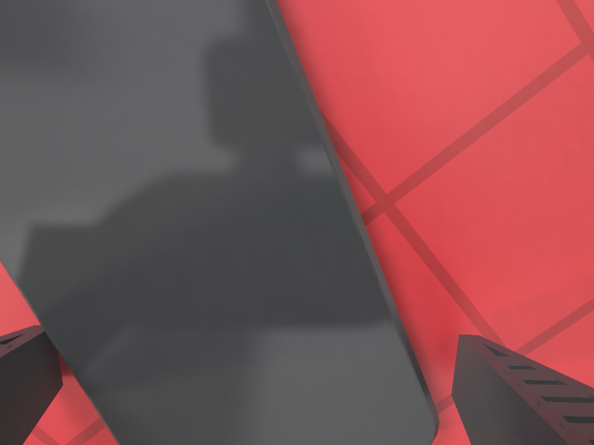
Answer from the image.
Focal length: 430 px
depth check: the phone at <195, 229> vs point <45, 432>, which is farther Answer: point <45, 432>
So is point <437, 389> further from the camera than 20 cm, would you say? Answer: No
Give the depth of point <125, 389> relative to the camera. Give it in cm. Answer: 9.8
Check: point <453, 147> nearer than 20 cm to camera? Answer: Yes
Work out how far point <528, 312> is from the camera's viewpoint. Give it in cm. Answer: 10.4
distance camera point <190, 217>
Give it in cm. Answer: 8.7
